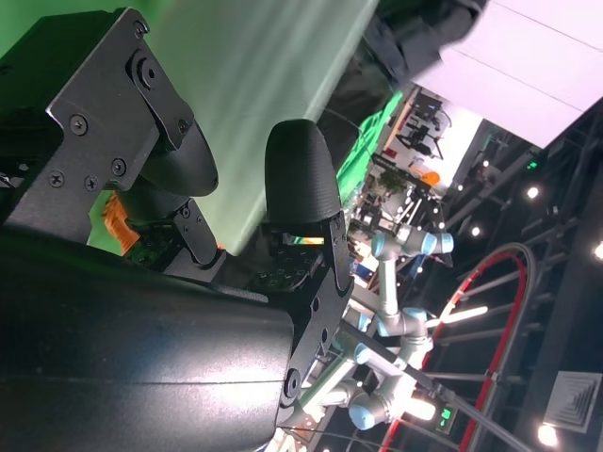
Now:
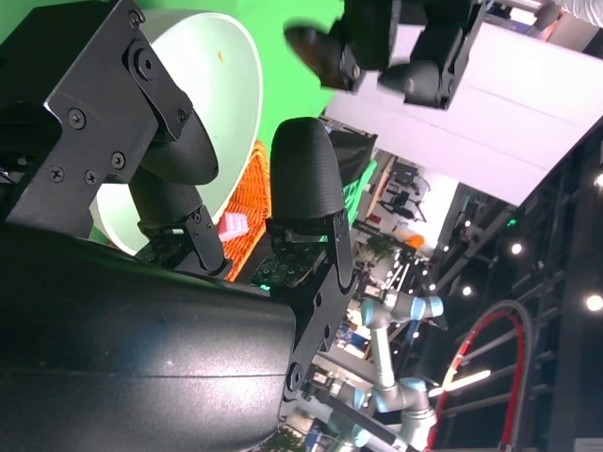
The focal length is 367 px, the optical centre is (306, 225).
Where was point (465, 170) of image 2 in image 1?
[492, 108]
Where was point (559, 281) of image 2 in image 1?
[570, 227]
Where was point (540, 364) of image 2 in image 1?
[537, 305]
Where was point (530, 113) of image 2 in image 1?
[575, 45]
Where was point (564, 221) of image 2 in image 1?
[588, 167]
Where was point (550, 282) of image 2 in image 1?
[562, 228]
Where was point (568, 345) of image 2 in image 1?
[568, 289]
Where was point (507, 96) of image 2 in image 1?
[552, 24]
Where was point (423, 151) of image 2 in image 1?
[450, 83]
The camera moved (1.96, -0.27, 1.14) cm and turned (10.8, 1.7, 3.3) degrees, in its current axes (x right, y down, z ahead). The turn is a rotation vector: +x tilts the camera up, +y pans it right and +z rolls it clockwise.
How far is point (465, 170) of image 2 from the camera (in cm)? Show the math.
Same point in image 1: (492, 108)
Lens distortion: small
With the camera's turn undone = (492, 108) rotated by (-10.8, -1.7, -3.3) degrees = (466, 172)
Parallax in y = 172 − 170 = 2 px, too small to triangulate
Depth by eye ≈ 267.0 cm
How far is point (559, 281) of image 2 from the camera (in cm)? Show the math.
Same point in image 1: (570, 227)
Lens distortion: small
With the camera's turn undone = (570, 227) rotated by (-10.8, -1.7, -3.3) degrees = (559, 281)
Parallax in x = 559 − 559 = 0 px, too small to triangulate
Depth by eye ≈ 368.4 cm
